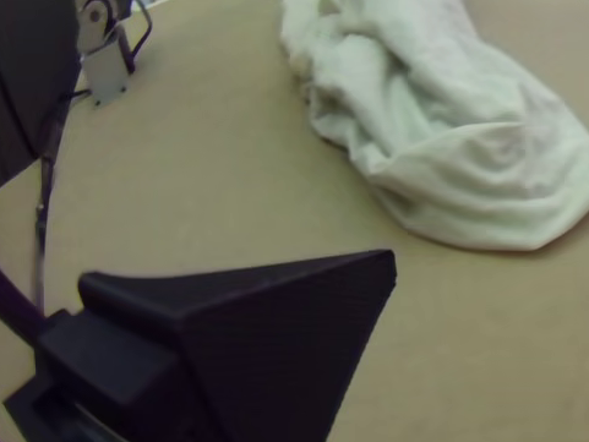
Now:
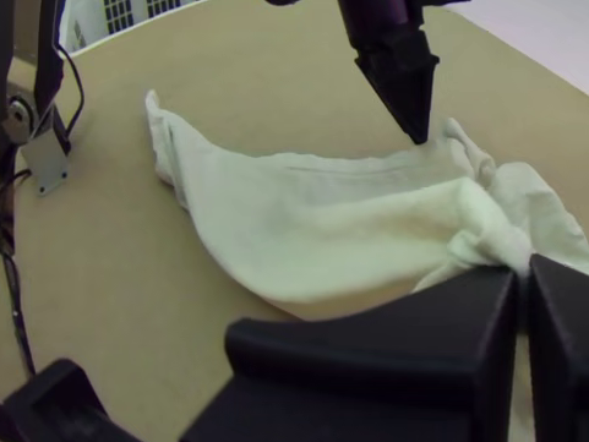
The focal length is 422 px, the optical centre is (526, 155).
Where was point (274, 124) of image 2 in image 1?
hidden
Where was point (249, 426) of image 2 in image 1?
on the gripper
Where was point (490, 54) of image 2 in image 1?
out of view
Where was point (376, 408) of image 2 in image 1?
on the gripper
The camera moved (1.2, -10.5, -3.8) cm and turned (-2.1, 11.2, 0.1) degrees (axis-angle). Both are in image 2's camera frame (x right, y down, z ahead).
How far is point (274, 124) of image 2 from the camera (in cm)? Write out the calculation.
In image 1: hidden, so can't triangulate
Depth ≈ 40.8 cm
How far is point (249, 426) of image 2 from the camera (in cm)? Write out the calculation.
In image 1: it moves with the camera, so can't triangulate
Depth ≈ 2.9 cm
